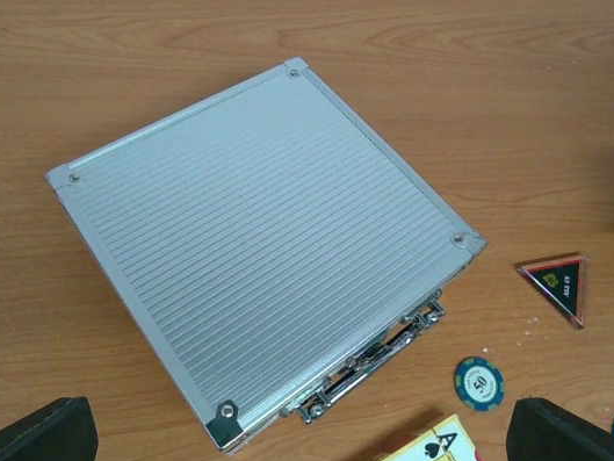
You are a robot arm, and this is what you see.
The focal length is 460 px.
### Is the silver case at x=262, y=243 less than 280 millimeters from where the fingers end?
Yes

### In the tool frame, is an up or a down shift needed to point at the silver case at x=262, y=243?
Down

